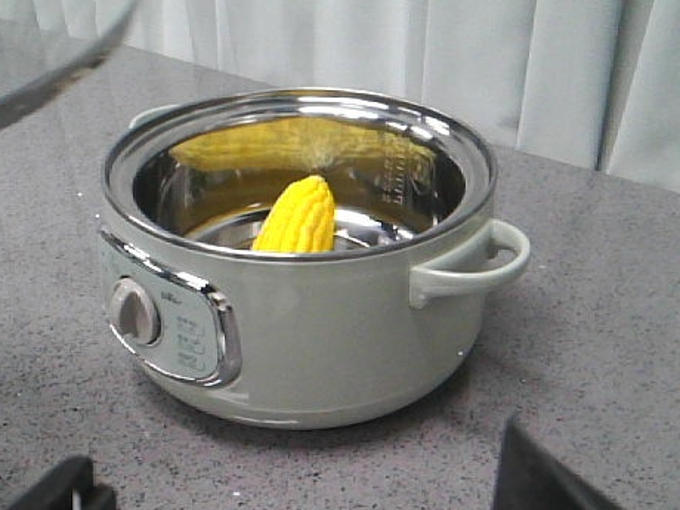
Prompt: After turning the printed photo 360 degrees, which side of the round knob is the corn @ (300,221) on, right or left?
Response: right

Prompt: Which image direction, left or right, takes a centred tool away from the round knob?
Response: right

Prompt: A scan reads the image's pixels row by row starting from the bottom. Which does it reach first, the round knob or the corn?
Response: the round knob

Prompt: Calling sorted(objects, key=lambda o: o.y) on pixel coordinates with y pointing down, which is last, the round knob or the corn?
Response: the round knob

